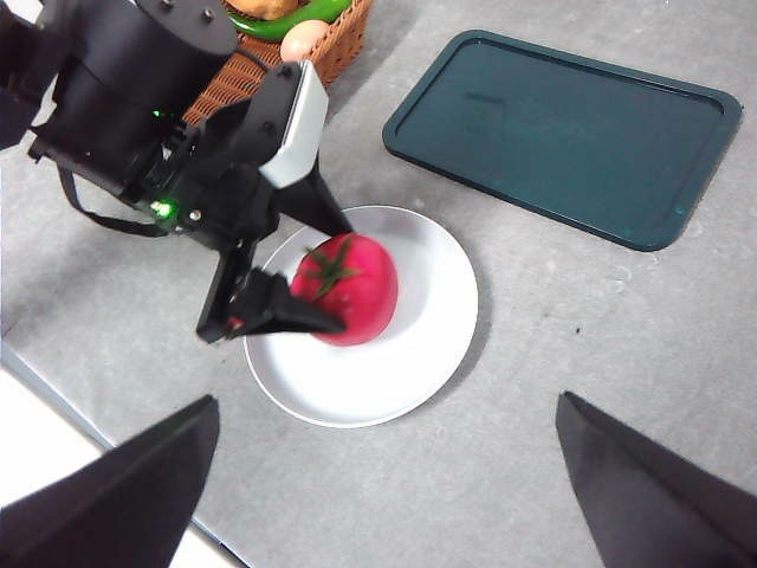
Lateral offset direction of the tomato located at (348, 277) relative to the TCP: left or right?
Left!
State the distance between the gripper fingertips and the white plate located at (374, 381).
10.7 in.
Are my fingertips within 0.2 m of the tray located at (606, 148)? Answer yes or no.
no
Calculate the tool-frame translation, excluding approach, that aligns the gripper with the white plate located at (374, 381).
Go 0.4 in to the left and 5.4 in down.
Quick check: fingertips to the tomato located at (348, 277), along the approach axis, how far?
Close to 9.1 in.
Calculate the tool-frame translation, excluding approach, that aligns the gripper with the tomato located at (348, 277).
In the gripper's frame, pointing the fingers straight at the tomato located at (348, 277) calls for a shift of 1.1 in to the left and 2.1 in down.
